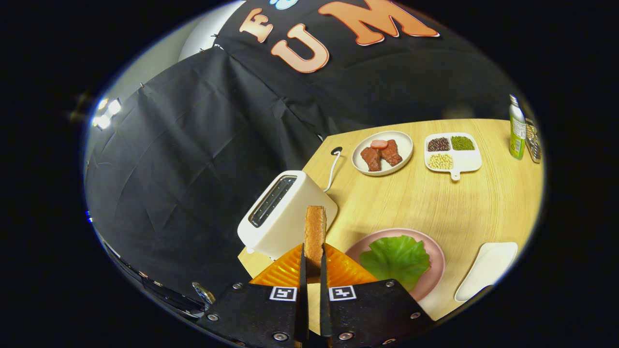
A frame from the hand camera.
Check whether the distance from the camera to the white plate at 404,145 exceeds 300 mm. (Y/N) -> Y
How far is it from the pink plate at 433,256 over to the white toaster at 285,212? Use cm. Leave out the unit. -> 29.0
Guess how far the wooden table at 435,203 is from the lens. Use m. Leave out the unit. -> 0.263
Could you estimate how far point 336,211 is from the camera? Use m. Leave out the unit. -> 0.409
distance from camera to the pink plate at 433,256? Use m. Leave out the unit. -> 0.177
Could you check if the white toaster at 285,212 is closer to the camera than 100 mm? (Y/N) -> N
